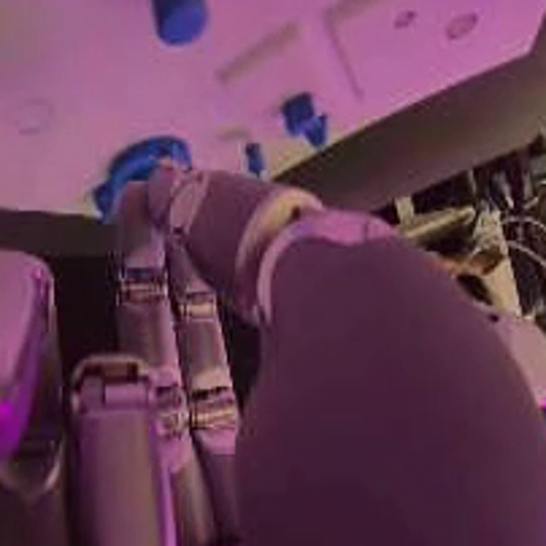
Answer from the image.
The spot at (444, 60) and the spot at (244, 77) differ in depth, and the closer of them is the spot at (244, 77).
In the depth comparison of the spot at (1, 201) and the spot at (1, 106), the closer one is the spot at (1, 106).
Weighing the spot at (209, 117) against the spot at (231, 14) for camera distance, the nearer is the spot at (231, 14).
